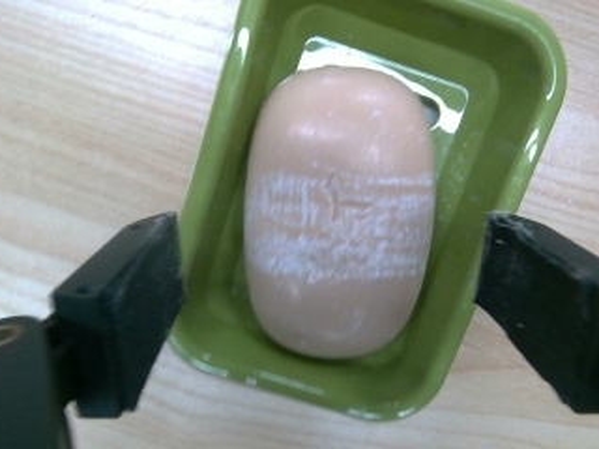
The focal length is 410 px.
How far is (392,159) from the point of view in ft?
0.365

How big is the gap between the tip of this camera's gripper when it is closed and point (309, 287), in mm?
16

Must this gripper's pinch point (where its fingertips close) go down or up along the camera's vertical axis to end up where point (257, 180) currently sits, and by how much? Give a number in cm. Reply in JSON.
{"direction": "up", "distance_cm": 1.9}

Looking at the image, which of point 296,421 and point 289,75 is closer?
point 289,75

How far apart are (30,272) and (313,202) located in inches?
4.68

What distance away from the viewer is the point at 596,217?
0.150 metres

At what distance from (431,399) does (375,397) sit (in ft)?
0.057

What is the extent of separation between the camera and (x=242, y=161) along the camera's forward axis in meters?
0.131

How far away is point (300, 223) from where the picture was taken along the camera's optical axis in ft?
0.383

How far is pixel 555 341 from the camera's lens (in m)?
0.073

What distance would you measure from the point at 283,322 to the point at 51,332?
0.234ft

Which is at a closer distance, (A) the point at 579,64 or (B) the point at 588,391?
(B) the point at 588,391

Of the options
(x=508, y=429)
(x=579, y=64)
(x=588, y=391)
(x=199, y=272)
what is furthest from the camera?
(x=508, y=429)

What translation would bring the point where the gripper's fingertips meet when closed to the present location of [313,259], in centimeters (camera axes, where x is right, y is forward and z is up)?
(-0.7, 0.6, -0.4)

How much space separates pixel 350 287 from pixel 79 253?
4.17 inches

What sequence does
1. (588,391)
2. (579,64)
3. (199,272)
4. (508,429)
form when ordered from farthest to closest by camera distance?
(508,429)
(579,64)
(199,272)
(588,391)

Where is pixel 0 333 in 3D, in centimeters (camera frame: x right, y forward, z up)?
(-4.5, 6.2, -1.7)

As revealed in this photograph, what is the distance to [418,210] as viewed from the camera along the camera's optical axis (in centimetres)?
11.5

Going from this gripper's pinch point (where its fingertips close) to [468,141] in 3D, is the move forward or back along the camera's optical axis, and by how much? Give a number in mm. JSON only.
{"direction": "forward", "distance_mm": 24}

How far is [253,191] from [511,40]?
0.287 feet

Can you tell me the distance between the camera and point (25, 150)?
0.150m

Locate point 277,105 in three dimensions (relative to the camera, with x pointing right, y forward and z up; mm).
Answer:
(-6, 117, 34)

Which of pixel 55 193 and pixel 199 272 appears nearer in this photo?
pixel 199 272

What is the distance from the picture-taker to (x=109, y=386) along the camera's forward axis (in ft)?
0.216

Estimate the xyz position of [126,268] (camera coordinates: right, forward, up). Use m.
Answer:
(-0.029, 0.070, -0.007)

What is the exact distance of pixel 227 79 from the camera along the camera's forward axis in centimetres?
11.4
